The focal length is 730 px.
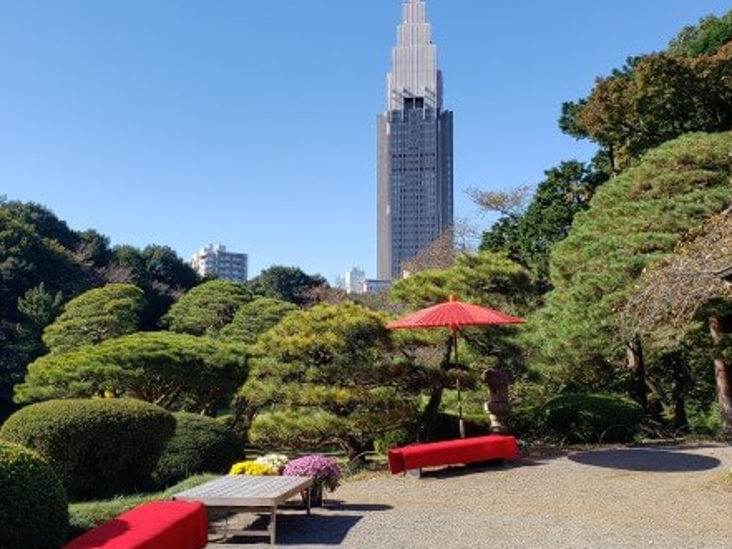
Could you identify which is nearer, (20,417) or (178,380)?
(20,417)

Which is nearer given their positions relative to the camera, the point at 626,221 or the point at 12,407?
the point at 626,221

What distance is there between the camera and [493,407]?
437 inches

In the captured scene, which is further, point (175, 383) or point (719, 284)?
point (175, 383)

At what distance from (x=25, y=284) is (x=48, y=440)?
96.9ft

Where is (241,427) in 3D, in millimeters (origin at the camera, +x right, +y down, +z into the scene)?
(-2741, 3350, 16009)

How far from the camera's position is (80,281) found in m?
37.9

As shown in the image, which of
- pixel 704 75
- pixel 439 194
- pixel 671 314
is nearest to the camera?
pixel 671 314

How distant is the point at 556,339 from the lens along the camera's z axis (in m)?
13.7

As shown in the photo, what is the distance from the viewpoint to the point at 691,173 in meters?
13.7

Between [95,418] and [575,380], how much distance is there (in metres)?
10.6

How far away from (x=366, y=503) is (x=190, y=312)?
23.1 metres

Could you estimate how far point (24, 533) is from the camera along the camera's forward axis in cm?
451

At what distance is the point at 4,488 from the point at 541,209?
18305 mm

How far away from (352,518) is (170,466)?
3.66m

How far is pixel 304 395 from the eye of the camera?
9.76 m

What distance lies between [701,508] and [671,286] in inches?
115

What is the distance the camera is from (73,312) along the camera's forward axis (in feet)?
78.3

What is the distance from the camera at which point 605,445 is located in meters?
11.6

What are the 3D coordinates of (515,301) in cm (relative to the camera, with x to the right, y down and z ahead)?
(276, 49, 1386)

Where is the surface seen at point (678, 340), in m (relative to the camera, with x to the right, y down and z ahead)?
(5.45, 1.16, 13.30)

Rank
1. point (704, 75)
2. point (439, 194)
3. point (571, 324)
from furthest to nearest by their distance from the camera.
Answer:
point (439, 194), point (704, 75), point (571, 324)

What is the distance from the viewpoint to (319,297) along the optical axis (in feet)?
138
